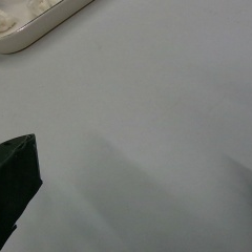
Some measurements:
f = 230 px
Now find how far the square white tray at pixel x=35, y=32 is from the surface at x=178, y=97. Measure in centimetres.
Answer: 12.7 cm
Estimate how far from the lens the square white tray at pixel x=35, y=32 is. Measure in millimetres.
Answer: 180 mm
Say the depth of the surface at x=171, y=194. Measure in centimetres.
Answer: 10.5 cm
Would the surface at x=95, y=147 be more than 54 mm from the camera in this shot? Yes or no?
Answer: yes
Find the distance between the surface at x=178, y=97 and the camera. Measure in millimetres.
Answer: 134 mm
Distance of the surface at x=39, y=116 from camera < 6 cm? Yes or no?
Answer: no
